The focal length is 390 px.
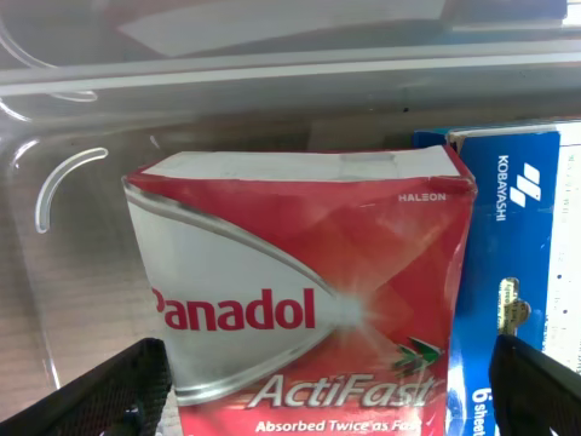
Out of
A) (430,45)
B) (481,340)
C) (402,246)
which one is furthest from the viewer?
(430,45)

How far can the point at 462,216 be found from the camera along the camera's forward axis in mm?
65

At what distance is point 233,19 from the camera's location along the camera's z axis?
4.27 inches

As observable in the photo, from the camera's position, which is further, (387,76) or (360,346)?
(387,76)

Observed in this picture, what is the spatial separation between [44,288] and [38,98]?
5.4cm

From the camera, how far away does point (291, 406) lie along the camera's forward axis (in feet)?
0.256

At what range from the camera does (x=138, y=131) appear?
0.371 feet

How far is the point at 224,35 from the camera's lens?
109mm

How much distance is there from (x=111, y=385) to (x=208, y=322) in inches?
0.85

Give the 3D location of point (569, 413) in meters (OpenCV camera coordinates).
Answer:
(0.047, 0.033, 0.063)

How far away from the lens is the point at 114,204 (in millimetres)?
117

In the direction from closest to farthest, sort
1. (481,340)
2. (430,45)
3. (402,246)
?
1. (402,246)
2. (481,340)
3. (430,45)

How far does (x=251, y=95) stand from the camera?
4.46 inches

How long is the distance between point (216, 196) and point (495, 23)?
10.4cm

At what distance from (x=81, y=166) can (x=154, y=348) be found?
5.6cm

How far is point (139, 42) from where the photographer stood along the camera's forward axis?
108 mm

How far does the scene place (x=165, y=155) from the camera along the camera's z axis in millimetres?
115

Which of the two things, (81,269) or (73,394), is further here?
(81,269)

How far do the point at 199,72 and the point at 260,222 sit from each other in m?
0.063

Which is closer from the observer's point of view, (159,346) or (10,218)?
(159,346)

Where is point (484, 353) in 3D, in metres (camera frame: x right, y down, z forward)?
(0.047, 0.033, 0.092)

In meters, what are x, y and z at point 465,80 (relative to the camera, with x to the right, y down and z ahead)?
(0.054, -0.042, 0.117)

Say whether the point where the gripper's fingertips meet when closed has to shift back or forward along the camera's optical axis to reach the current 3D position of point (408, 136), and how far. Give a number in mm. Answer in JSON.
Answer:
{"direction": "forward", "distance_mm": 24}

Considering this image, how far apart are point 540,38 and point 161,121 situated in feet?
0.383

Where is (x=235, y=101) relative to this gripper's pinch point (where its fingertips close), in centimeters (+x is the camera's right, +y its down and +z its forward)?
(-2.1, -6.7, 1.8)

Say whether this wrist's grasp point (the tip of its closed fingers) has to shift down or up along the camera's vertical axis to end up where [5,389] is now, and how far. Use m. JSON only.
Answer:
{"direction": "down", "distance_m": 0.019}

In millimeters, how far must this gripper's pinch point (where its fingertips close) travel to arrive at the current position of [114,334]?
68
